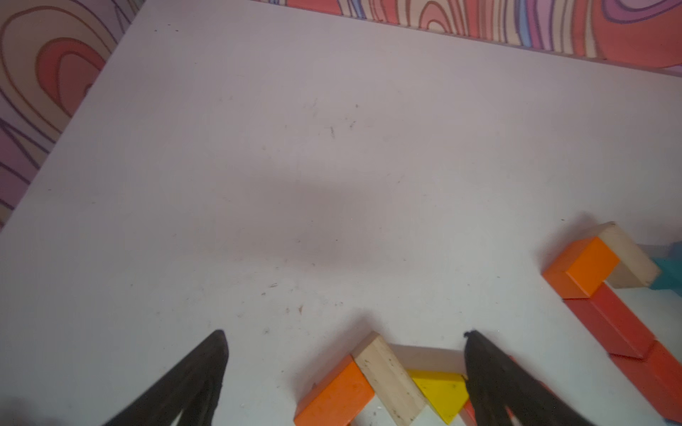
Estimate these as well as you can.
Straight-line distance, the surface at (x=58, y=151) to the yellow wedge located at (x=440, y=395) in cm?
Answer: 45.0 cm.
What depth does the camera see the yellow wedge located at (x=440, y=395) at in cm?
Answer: 19.0 cm.
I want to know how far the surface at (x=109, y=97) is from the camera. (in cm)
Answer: 29.5 cm.
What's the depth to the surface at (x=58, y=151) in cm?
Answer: 26.6 cm.
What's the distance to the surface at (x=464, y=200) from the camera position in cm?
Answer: 28.3 cm.
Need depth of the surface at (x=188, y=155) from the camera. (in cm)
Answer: 27.6 cm.
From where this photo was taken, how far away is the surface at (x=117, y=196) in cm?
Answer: 25.4 cm.
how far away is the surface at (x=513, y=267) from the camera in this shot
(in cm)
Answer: 25.9 cm.
